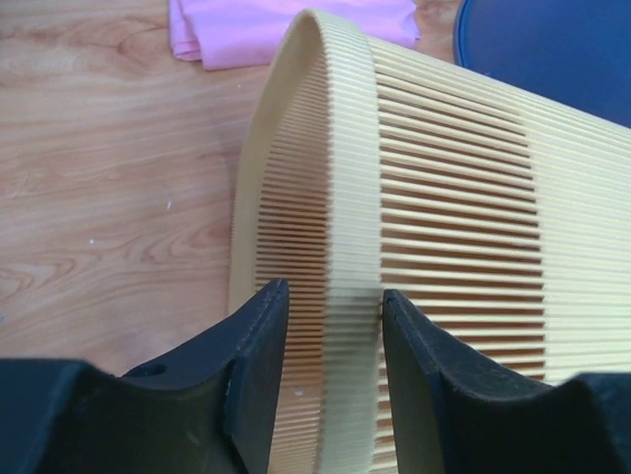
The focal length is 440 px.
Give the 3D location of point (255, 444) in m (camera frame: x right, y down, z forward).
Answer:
(-0.013, 0.045, 0.094)

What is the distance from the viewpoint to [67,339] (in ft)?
1.090

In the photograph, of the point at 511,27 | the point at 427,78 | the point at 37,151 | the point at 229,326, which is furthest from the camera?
the point at 511,27

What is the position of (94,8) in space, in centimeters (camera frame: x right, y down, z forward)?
(-18.7, -19.3, 37.4)

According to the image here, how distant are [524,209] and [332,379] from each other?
10.6 cm

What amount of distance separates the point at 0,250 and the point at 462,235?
1.102 ft

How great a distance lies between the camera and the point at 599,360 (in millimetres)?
179

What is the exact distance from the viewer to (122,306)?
345mm

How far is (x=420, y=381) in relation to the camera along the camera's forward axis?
0.078 m

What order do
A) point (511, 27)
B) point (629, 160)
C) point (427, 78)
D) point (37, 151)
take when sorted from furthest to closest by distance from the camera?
point (511, 27), point (37, 151), point (629, 160), point (427, 78)

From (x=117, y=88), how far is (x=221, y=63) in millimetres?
88

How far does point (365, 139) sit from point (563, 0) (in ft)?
1.039

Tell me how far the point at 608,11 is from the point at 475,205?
10.80 inches

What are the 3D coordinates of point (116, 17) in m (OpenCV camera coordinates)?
(-0.170, -0.188, 0.378)

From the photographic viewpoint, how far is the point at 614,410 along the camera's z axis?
0.031 meters

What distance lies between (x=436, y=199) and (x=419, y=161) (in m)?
0.015

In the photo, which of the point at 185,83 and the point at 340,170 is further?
the point at 185,83

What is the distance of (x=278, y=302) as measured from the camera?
125 mm

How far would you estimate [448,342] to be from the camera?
93 millimetres

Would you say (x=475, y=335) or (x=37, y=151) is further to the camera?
(x=37, y=151)

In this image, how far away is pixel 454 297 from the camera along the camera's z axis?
153 mm

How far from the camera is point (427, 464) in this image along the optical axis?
7.1cm

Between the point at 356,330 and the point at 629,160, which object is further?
the point at 629,160
